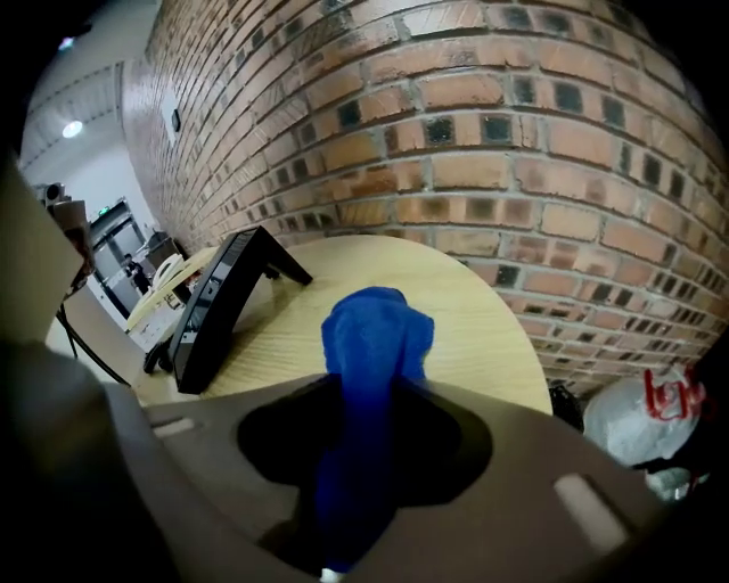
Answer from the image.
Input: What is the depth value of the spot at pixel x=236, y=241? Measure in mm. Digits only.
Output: 177
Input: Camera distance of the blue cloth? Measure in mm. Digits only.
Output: 105
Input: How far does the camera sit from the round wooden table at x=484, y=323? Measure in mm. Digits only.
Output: 131
